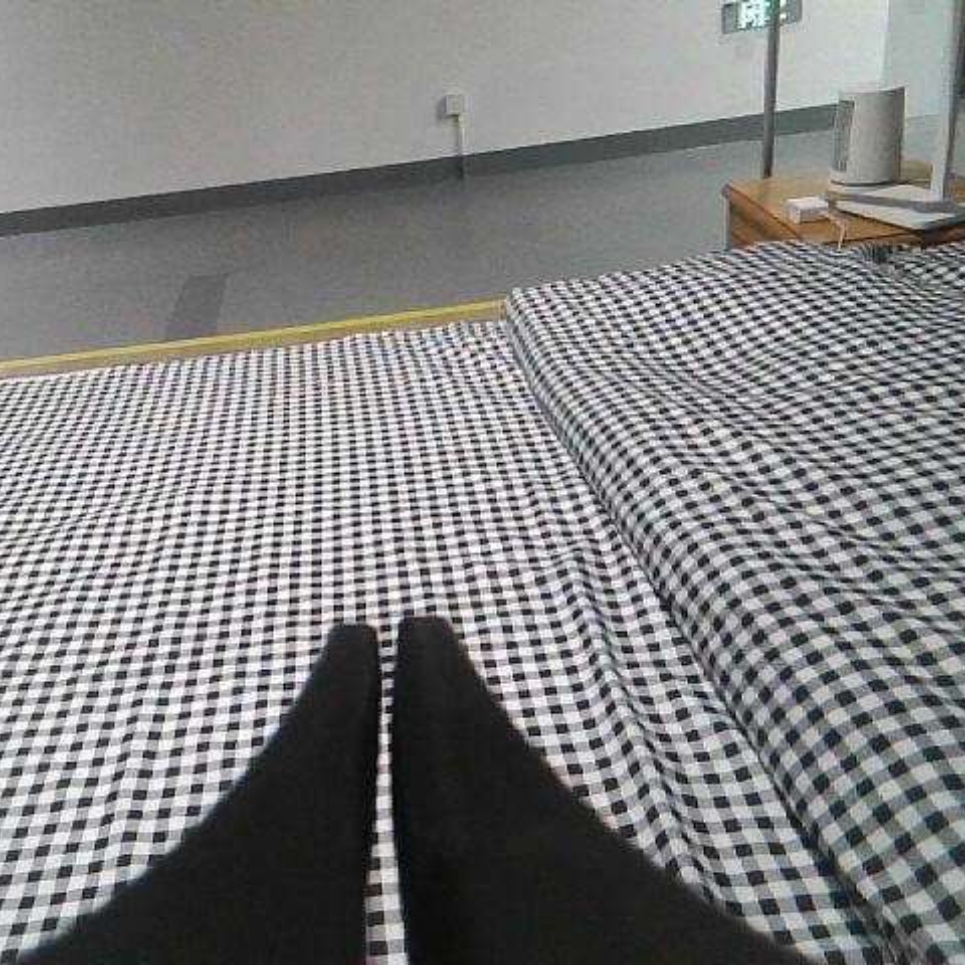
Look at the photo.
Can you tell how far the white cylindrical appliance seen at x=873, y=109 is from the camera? 178.4 cm
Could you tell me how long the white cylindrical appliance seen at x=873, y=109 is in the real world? 17.4 cm
